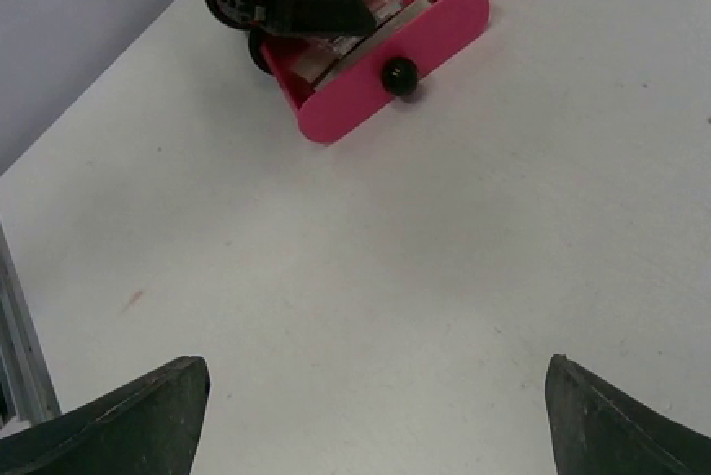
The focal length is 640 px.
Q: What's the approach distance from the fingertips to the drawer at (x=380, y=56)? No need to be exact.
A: 0.38 metres.
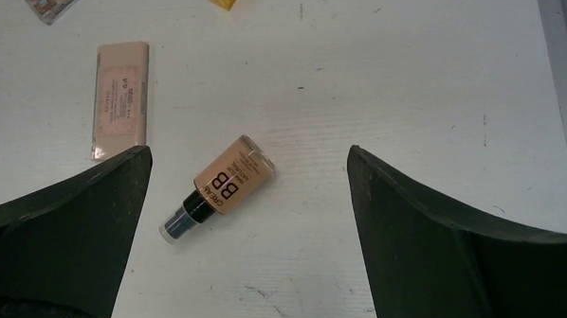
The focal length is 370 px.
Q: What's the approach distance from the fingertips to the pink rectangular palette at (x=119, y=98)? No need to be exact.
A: 0.13 metres.
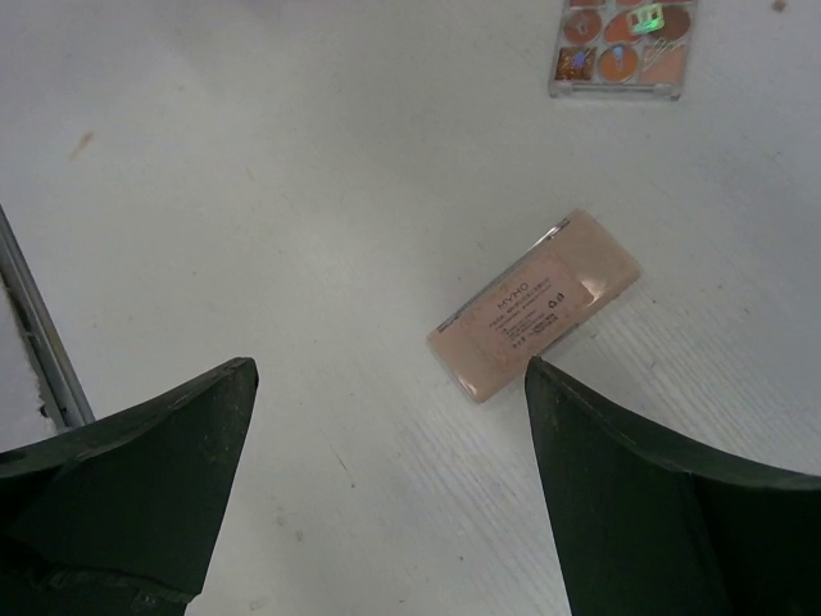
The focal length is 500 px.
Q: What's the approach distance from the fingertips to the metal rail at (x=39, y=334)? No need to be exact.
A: 0.16 metres.
